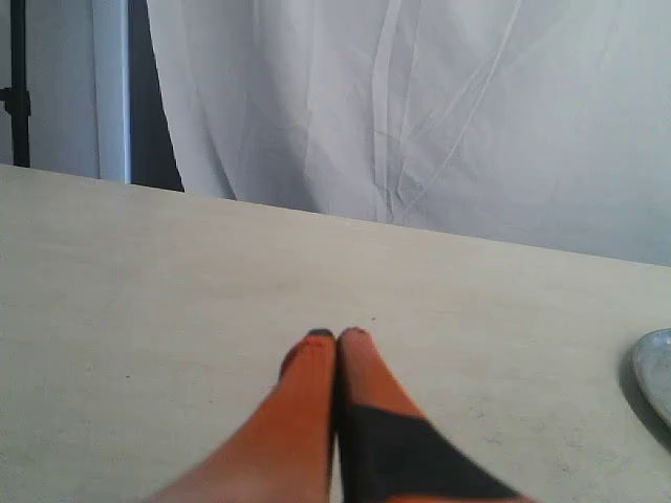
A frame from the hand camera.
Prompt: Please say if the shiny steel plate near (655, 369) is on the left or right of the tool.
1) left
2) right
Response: 2

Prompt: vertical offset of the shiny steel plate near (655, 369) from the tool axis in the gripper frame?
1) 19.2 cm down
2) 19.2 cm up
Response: 1

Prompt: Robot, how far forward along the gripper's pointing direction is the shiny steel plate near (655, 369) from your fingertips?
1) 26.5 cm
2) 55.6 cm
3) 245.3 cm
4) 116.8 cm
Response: 1

